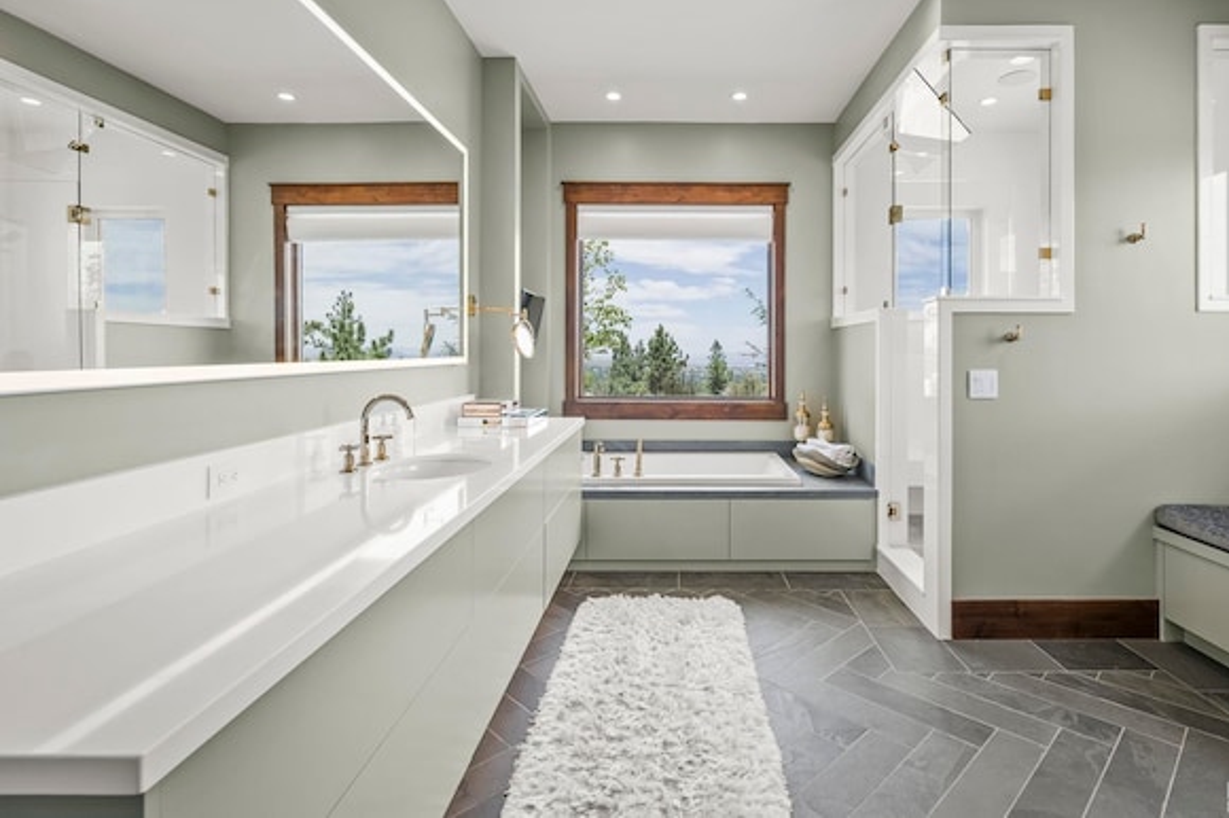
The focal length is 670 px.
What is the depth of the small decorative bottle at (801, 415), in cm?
433.2
